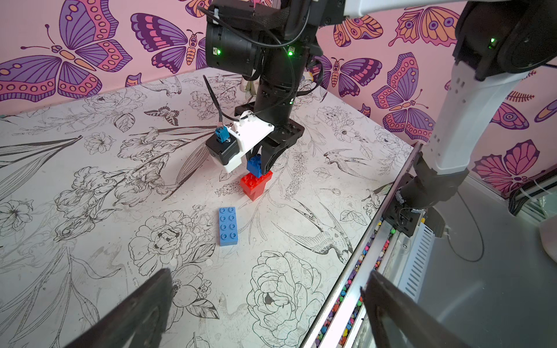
From the camera's point of view, is the spot at pixel x=461, y=181 or the spot at pixel x=97, y=55 farther away?
the spot at pixel x=97, y=55
Estimate the camera's range to the spot at pixel x=246, y=237.
374 millimeters
Roughly how far is the spot at pixel x=461, y=181 from the spot at pixel x=97, y=55 in the actual scene?
888 millimeters
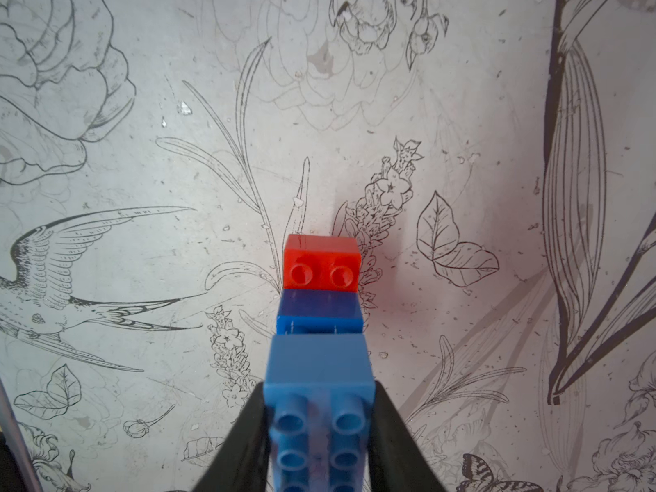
From the camera's point of view, is the spot at pixel x=468, y=100 or the spot at pixel x=534, y=316 farther away?
the spot at pixel x=534, y=316
Estimate the camera's range to the spot at pixel x=479, y=210.
167 millimeters
Roughly how far is the spot at pixel x=139, y=206 from the spot at pixel x=487, y=474 in the actual scene?
342 millimeters
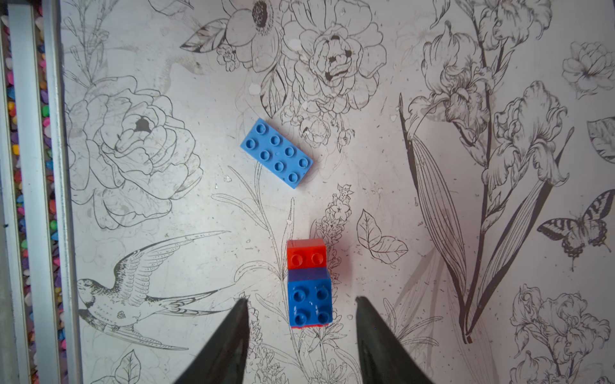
From the camera's point of view, is the spot at pixel x=197, y=206 or the spot at pixel x=395, y=342 farther away?
the spot at pixel x=197, y=206
Estimate the camera's range to the spot at pixel x=223, y=123.
216 millimeters
Roughly how far is the spot at pixel x=125, y=181 from the spot at pixel x=143, y=58 in the actual scene?
113 millimeters
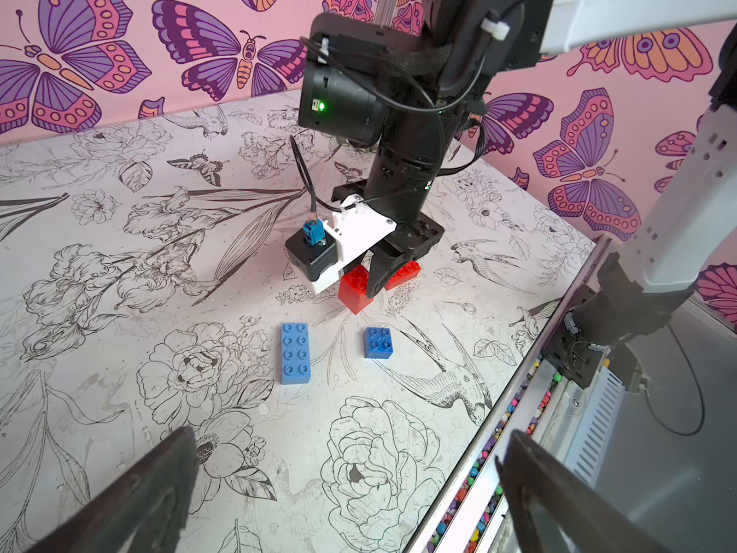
From the camera's point of view, is the spot at pixel x=57, y=386 or the spot at pixel x=118, y=84 farther away?
the spot at pixel x=118, y=84
Estimate the camera's range to the spot at pixel x=476, y=82.
209 millimeters
Roughly how far is the spot at pixel x=223, y=370 from the spot at pixel x=476, y=82 in the actual scene?
347 millimeters
